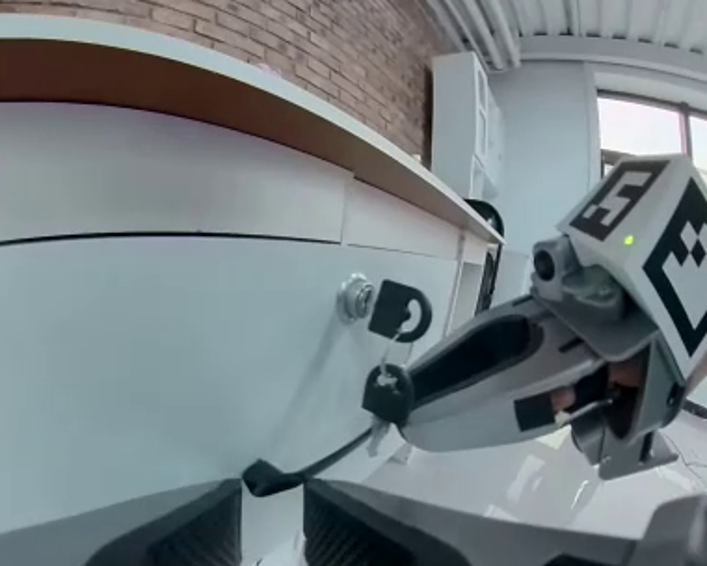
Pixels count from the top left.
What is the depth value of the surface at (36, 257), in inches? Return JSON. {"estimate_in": 3.8}
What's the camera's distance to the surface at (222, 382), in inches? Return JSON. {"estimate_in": 8.5}
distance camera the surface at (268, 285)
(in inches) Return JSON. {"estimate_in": 9.8}
